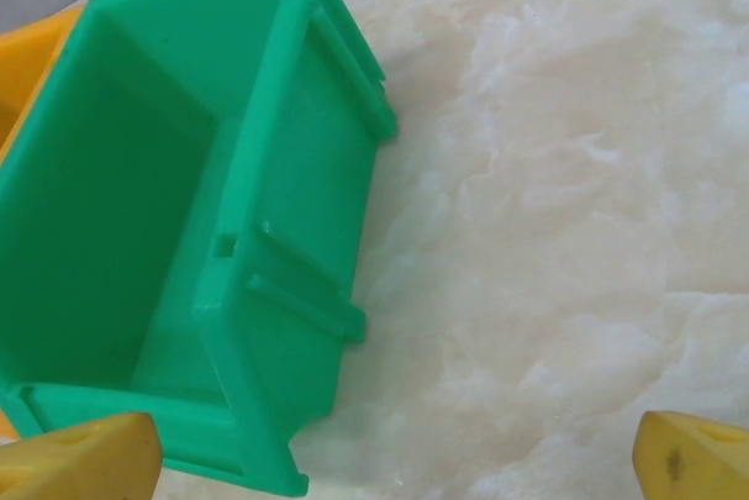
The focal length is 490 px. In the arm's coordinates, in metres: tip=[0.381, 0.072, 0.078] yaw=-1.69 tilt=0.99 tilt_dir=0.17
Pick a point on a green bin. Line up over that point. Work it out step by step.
Green bin: pixel (296, 199)
Going straight down, the gripper lands at: (486, 461)
Error right in the image ≈ -0.038 m
Error up in the image ≈ 0.071 m
Image right, in the arm's axes = (cos(yaw), sin(yaw)) = (cos(-1.69), sin(-1.69)) = (-0.119, -0.993)
Image up, in the arm's axes = (-sin(yaw), cos(yaw)) = (0.993, -0.119)
Move = error right × image right + error up × image up = -0.038 × (-0.119, -0.993) + 0.071 × (0.993, -0.119) = (0.075, 0.029) m
New position = tip + move = (0.381, 0.072) + (0.075, 0.029) = (0.456, 0.101) m
Length of the move = √(0.075² + 0.029²) = 0.080 m
Lined up before the move (within 0.02 m)? 0.080 ≥ 0.02, so no
